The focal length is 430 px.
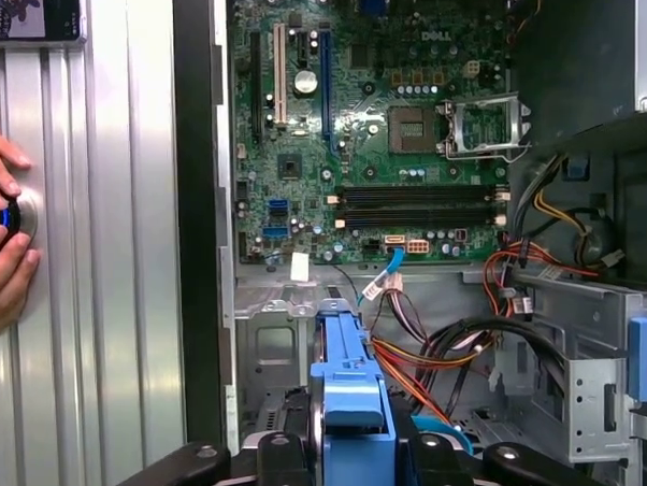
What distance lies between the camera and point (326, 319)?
227mm

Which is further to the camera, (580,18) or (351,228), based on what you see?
(351,228)

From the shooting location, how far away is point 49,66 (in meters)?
0.39

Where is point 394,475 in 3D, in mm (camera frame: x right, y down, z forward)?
(20, 65, 117)

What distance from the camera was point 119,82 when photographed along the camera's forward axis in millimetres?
388

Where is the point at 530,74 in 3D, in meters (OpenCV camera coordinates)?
(0.173, -0.141, 0.357)

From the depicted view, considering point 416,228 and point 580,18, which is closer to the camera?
point 580,18

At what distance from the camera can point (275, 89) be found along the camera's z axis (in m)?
0.37

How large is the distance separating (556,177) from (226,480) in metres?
0.40

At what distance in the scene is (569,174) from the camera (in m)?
0.39

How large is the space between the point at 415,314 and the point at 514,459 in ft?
0.91

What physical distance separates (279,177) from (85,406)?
0.28m

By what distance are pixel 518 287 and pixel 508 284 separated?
14 millimetres

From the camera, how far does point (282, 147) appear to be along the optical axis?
37.6 centimetres

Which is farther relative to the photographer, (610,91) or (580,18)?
(580,18)

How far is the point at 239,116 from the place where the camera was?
37.4 cm

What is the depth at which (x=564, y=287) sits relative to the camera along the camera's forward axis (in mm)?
294

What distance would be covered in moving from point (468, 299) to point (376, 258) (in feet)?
0.32

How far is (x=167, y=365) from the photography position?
1.296 ft

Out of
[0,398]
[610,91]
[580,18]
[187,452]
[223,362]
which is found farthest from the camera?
[0,398]

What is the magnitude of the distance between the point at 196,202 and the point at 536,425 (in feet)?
1.04

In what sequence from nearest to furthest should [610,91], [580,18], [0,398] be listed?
[610,91]
[580,18]
[0,398]

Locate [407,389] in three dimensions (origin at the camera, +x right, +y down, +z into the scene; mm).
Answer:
(66, 115, 330)
